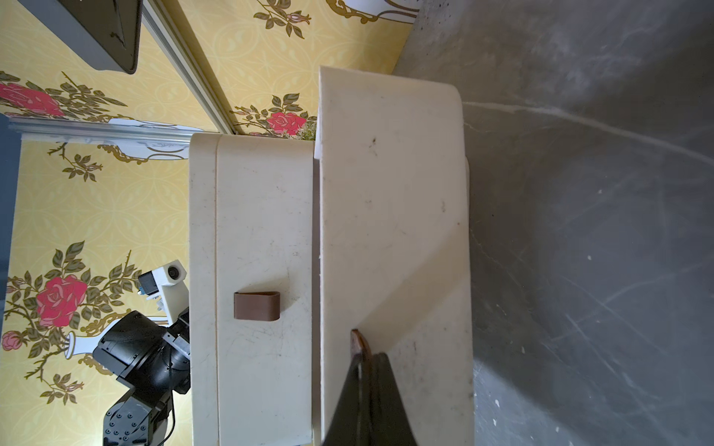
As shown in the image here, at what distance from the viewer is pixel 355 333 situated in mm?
100

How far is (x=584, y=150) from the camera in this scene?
0.464ft

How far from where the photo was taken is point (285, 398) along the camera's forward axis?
0.718 ft

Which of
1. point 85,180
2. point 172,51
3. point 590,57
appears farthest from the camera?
point 85,180

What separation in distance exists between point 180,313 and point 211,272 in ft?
0.629

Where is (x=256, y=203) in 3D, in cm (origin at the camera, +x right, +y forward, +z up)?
(-8.9, 20.9, 1.6)

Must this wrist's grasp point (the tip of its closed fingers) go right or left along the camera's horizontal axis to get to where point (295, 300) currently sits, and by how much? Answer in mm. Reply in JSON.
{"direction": "left", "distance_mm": 60}

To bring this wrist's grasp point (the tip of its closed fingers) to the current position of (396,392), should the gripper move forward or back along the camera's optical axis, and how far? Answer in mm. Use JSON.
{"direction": "back", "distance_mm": 22}

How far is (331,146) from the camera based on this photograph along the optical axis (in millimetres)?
106

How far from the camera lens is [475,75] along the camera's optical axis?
0.237 meters

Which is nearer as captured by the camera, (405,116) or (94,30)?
(405,116)

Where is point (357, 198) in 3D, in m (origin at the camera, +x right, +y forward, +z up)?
(-0.002, 0.107, 0.010)

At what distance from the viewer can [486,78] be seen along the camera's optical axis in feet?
0.727

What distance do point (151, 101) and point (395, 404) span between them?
0.841 m

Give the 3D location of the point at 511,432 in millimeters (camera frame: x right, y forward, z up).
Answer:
(112, 190, -147)

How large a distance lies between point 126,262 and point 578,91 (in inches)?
40.60

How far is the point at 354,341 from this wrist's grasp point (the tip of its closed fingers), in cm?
1.0

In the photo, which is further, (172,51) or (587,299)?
(172,51)

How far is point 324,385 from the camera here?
0.322 ft

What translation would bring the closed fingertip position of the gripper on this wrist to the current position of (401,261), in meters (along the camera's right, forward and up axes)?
(0.016, 0.013, 0.036)

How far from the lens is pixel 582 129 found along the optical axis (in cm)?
14.3

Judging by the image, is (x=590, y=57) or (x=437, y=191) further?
(x=590, y=57)

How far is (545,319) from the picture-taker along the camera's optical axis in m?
0.163

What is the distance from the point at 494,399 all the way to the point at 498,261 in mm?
108

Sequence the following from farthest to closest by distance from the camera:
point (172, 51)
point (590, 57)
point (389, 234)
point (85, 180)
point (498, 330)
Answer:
point (85, 180)
point (172, 51)
point (498, 330)
point (590, 57)
point (389, 234)

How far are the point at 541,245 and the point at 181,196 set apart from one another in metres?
0.922

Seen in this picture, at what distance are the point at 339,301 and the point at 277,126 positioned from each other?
746 millimetres
